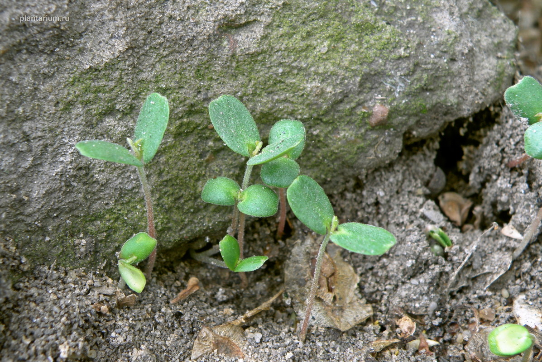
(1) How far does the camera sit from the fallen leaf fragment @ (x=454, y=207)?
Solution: Approximately 11.2 centimeters.
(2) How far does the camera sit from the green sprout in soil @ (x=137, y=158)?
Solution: Approximately 8.2 centimeters.
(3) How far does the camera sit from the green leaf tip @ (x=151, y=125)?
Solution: Approximately 8.2 centimeters.
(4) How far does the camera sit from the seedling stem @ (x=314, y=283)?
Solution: Approximately 8.8 centimeters.
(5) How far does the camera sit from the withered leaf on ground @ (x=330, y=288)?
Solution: Approximately 9.8 centimeters.
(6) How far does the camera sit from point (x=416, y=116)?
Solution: Approximately 10.2 centimeters.
